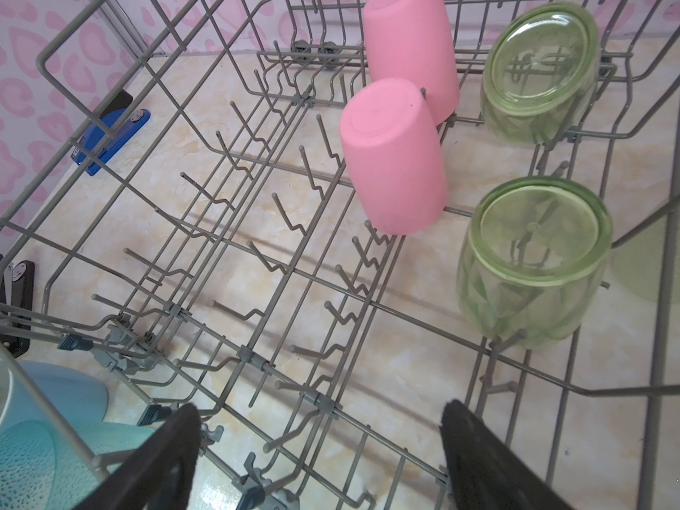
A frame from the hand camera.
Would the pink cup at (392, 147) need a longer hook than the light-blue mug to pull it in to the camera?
no
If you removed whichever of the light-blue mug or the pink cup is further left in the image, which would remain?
the pink cup
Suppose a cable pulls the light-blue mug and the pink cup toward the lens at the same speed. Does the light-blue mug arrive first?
no
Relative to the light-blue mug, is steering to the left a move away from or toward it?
toward
